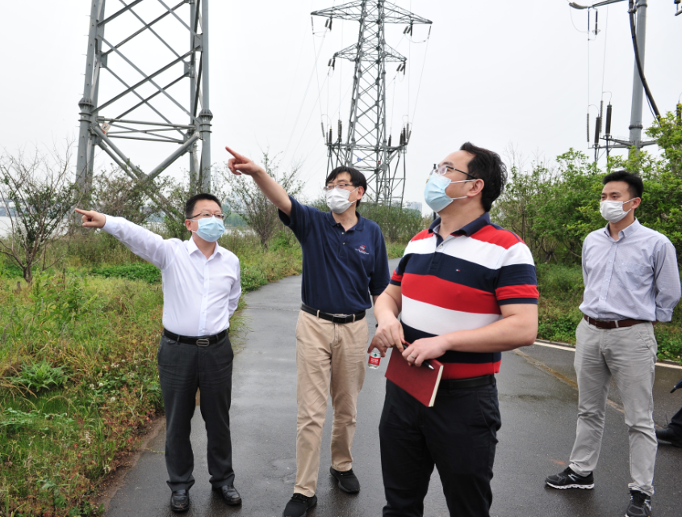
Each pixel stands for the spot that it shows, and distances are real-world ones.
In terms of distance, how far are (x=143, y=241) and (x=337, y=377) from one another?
156 centimetres

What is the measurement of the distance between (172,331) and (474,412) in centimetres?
201

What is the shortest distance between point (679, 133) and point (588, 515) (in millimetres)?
6593

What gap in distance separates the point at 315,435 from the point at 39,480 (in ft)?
5.29

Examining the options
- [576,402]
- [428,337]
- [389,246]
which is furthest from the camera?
[389,246]

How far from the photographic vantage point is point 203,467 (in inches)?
149

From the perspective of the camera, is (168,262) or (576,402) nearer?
(168,262)

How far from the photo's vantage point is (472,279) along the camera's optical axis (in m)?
2.12

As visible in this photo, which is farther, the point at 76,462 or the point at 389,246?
the point at 389,246

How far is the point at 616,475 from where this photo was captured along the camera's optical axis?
387 centimetres

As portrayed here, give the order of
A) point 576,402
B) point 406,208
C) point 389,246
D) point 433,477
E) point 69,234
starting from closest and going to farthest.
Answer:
point 433,477 < point 576,402 < point 69,234 < point 389,246 < point 406,208

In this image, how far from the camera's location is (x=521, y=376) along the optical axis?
656 cm

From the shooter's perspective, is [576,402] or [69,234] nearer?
[576,402]

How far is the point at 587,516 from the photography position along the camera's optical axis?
3285 mm

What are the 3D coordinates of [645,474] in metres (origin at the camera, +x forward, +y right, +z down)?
(3.27, 1.95, 1.38)

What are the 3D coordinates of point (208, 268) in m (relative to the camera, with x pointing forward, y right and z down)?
(3.39, -0.88, 0.07)

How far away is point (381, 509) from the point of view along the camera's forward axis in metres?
3.30

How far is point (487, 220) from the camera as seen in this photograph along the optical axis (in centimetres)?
227

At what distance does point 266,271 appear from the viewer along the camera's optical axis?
14.8m

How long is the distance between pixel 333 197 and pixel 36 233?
6.64m

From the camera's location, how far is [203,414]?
11.0 ft

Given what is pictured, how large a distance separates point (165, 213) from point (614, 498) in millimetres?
10882

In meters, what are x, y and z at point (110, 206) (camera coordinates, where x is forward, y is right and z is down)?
(11.88, -5.37, -1.21)
